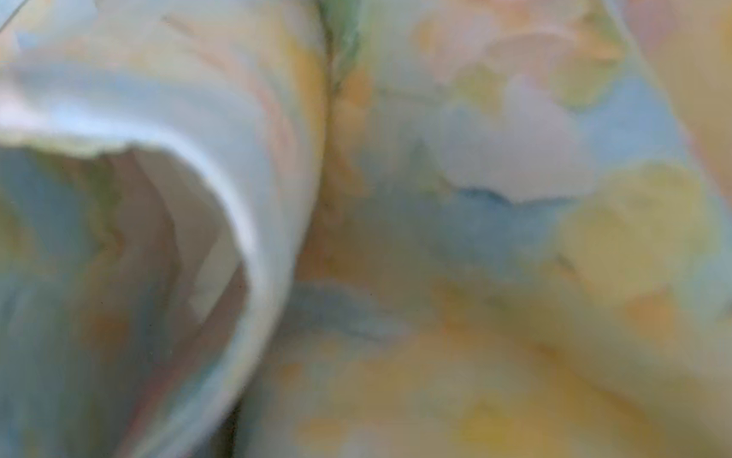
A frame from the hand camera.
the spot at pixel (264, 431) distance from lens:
3.7 in
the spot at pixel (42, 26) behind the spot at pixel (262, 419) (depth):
1.6 in
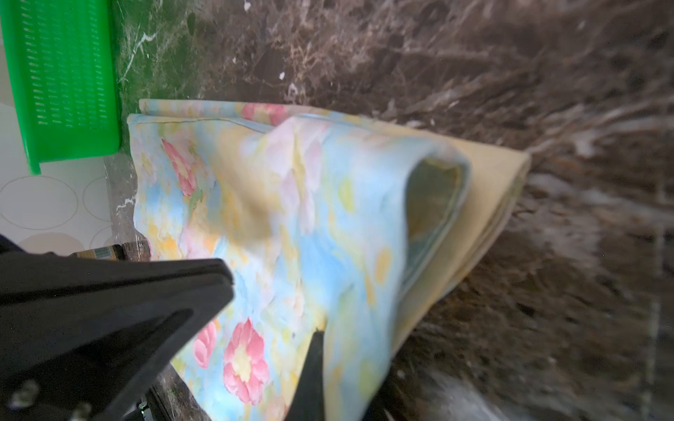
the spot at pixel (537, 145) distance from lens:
2.7 in
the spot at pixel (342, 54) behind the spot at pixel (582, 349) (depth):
1.6 in
